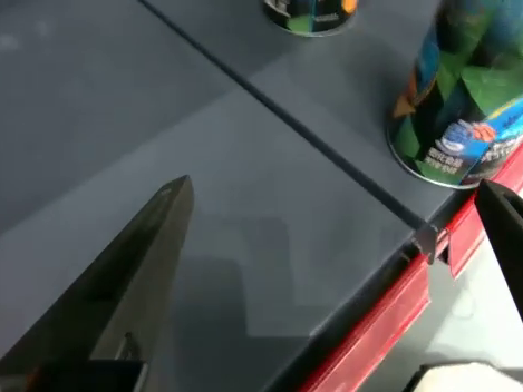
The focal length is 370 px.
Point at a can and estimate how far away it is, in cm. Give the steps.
Pixel: (308, 17)
Edge pixels: (270, 18), (350, 18)
Span in pixels = 350 - 270 = 80 px
True span ≈ 5.6 cm
Depth = focal length · true span / span in pixels = 370 · 5.6 / 80 = 25.9 cm
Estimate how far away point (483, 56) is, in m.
0.128
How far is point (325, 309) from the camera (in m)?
0.160
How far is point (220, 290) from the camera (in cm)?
16.2
